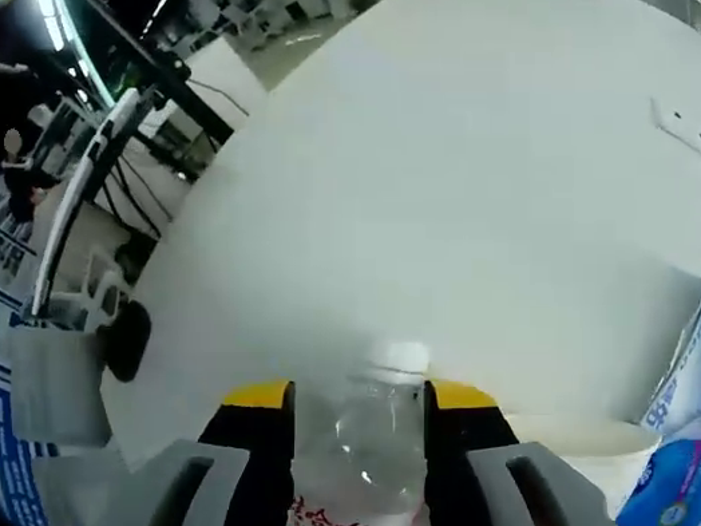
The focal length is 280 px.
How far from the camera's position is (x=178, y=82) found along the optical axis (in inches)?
11.74

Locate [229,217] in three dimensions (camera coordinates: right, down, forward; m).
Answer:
(-0.115, -0.043, 0.250)

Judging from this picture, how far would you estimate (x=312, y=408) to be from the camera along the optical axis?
0.484 ft

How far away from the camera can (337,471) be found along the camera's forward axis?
0.413ft

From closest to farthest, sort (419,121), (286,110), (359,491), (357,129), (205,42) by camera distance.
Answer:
1. (359,491)
2. (419,121)
3. (357,129)
4. (286,110)
5. (205,42)

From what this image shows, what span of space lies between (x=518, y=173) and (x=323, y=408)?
18.4 centimetres

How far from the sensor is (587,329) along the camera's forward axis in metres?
0.102

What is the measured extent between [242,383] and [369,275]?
4.53 inches

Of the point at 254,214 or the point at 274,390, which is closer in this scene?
the point at 274,390

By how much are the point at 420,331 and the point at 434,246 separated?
0.158 feet

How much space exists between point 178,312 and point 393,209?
0.216 m

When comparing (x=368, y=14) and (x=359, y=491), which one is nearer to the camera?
(x=359, y=491)

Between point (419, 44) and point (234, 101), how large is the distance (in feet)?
5.100

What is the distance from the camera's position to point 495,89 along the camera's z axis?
0.181 m

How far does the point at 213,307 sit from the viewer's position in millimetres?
212

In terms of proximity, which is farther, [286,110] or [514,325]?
[286,110]

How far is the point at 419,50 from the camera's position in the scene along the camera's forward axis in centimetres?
24.4

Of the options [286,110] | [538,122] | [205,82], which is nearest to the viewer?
[538,122]

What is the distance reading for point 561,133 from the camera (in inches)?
5.66

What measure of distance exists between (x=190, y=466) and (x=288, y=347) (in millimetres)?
121

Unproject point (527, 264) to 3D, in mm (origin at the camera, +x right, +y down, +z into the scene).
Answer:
(94, 1, 129)

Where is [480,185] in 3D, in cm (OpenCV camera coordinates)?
(8.0, -4.8, 15.7)

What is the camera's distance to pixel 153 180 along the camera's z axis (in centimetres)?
126.3
